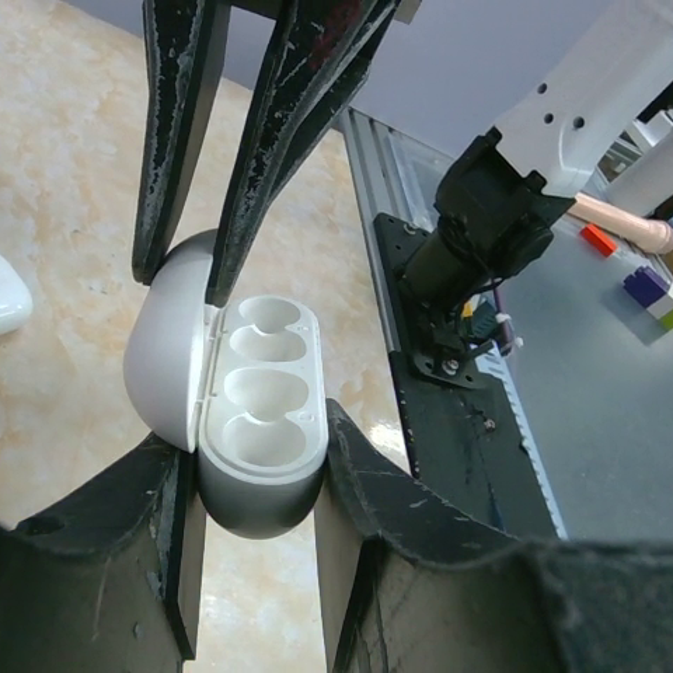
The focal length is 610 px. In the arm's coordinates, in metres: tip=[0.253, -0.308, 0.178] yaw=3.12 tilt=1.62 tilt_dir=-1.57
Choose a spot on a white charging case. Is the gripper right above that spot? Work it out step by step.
White charging case: at (220, 363)
Where the gripper would land: (258, 415)
Offset right in the picture: about -0.020 m
Offset up in the picture: about -0.011 m, ignoring height (the point only appears above the landing spot because of the viewpoint)
Picture right, in the arm's axes = (cos(yaw), sin(yaw)) = (cos(3.12), sin(3.12)) = (-1.000, 0.022)
Picture up, in the arm's axes = (-sin(yaw), cos(yaw)) = (-0.022, -1.000)
Move = offset right * picture right + offset up * picture up = -0.020 * (-1.000, 0.022) + (-0.011) * (-0.022, -1.000) = (0.020, 0.011) m
Goal = tip + move = (0.253, -0.308) + (0.020, 0.011) = (0.273, -0.297) m
Distance to move = sqrt(0.020^2 + 0.011^2) = 0.023 m
Lined up (within 0.02 m)? 0.023 >= 0.02, so no
